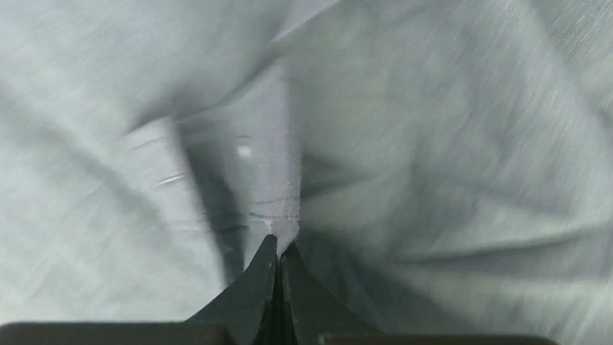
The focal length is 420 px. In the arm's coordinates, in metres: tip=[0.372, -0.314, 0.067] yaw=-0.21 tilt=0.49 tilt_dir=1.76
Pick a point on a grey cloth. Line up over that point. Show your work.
Grey cloth: pixel (160, 99)
Spot straight below the gripper: (299, 195)
Error right in the picture ≈ -0.064 m
Error up in the picture ≈ 0.040 m
Picture right, in the arm's axes = (cos(yaw), sin(yaw)) = (cos(-0.21), sin(-0.21)) = (0.978, -0.208)
Picture up, in the arm's axes = (-sin(yaw), cos(yaw)) = (0.208, 0.978)
Move = error right · picture right + error up · picture up = -0.064 · (0.978, -0.208) + 0.040 · (0.208, 0.978) = (-0.054, 0.052) m
Target = tip + move = (0.372, -0.314) + (-0.054, 0.052) = (0.318, -0.262) m
Distance to move = √((-0.054)² + 0.052²) = 0.075 m
Already lined up (within 0.02 m)? 0.075 ≥ 0.02, so no
